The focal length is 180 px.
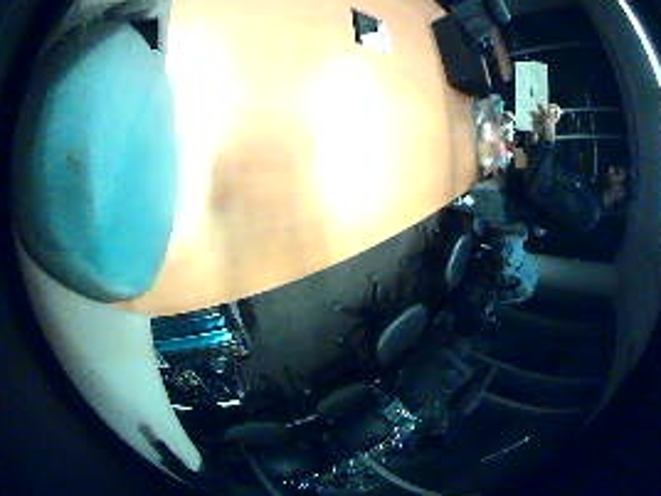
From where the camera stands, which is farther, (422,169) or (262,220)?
(422,169)

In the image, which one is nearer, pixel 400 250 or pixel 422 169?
pixel 422 169

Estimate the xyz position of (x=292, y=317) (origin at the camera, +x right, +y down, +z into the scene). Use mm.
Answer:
(-292, 542, 1440)

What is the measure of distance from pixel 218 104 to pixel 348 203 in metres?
0.38

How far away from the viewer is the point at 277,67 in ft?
0.86

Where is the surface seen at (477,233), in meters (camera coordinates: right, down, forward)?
(1.652, -0.056, 1.740)

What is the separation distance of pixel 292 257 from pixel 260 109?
0.33 m

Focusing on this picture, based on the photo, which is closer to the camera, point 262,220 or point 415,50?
point 262,220

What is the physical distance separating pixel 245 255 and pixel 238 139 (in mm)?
235

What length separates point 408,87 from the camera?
0.44 m

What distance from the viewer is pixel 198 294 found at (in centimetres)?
35.4

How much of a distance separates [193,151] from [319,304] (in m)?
1.42

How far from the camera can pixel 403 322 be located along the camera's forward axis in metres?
1.25

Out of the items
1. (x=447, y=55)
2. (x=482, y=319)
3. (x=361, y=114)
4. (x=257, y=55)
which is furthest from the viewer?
(x=482, y=319)

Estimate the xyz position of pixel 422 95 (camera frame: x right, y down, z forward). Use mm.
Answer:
(361, -563, 484)

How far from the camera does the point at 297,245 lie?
429 millimetres

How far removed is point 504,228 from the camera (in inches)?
68.43

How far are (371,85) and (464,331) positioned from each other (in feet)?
8.26

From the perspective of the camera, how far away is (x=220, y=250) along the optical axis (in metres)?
0.35

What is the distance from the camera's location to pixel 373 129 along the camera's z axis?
0.43 metres

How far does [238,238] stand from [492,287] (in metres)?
2.10

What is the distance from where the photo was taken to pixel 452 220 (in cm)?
212.4

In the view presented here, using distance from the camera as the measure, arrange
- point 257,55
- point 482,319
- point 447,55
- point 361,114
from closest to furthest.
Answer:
point 257,55 < point 361,114 < point 447,55 < point 482,319
